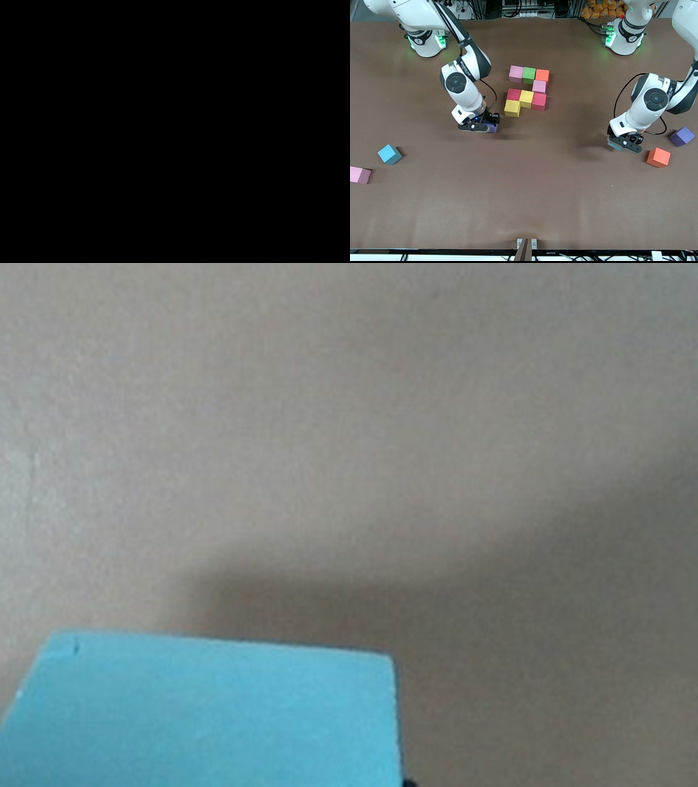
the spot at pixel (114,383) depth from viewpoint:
22 centimeters
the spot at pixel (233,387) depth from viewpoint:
22 centimeters
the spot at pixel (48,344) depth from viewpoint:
21 centimeters
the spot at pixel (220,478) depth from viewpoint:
22 centimeters
